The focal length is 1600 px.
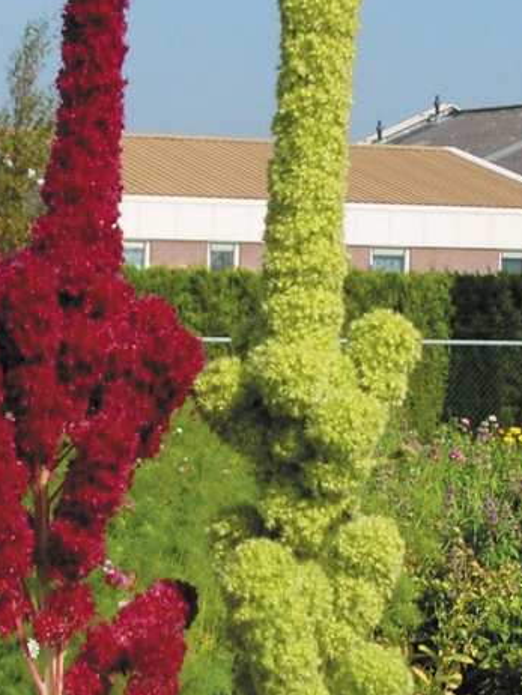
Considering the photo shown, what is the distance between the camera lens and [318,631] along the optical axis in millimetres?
1796

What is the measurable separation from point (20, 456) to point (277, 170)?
439 millimetres

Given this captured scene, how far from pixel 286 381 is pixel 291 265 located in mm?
141

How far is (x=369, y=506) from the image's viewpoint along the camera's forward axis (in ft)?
25.2

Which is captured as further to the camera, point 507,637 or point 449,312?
point 449,312

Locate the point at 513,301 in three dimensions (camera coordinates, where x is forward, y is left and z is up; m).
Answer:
(25.76, -4.01, 0.72)

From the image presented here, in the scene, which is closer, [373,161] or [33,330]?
[33,330]

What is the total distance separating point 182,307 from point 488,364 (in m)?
4.54

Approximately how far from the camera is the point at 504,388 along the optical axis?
23.6m

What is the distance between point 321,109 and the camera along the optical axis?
184 centimetres

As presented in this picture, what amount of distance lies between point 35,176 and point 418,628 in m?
18.9

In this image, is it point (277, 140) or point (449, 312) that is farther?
point (449, 312)

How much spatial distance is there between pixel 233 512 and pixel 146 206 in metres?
34.0

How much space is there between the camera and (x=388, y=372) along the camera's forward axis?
1.87 m

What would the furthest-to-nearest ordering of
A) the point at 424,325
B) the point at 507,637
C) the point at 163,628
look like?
the point at 424,325 > the point at 507,637 > the point at 163,628

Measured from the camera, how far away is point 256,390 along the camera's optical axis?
186cm

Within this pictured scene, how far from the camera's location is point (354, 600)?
1805 millimetres

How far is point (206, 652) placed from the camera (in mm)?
6418

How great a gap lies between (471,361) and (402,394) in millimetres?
22013

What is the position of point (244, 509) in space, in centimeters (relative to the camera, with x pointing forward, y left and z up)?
(194, 2, -20)

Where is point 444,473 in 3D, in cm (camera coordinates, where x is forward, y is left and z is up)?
(911, -104, -71)

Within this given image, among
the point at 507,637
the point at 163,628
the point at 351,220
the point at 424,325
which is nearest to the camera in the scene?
the point at 163,628

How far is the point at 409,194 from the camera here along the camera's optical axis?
3929 cm
